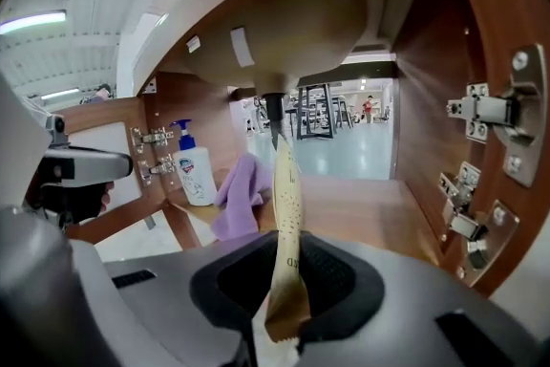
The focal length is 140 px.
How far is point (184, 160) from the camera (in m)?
0.225
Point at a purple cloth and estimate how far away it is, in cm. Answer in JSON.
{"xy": [249, 178], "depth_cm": 18.8}
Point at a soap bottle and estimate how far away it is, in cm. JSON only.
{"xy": [192, 162], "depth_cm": 22.8}
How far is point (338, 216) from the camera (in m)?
0.202
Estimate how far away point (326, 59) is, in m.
0.225
